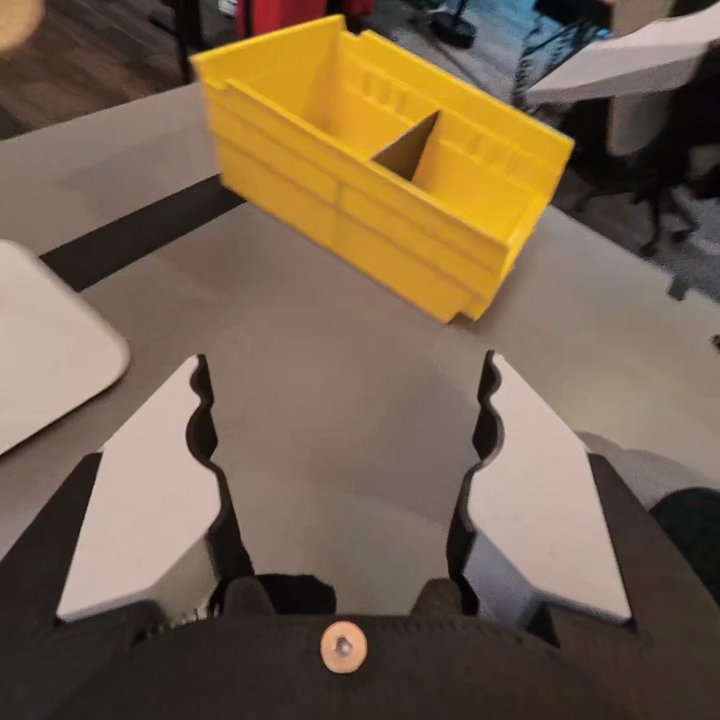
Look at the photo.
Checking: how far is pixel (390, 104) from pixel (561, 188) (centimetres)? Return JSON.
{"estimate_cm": 221}
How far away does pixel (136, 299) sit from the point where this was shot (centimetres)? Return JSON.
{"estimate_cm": 29}
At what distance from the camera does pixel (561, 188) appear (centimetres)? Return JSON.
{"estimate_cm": 224}
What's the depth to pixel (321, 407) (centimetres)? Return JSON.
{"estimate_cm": 28}
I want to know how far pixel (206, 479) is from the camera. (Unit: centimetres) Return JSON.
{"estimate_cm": 8}
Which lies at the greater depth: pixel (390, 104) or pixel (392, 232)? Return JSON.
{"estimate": "pixel (390, 104)"}
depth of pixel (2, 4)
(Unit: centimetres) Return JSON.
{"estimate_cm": 16}
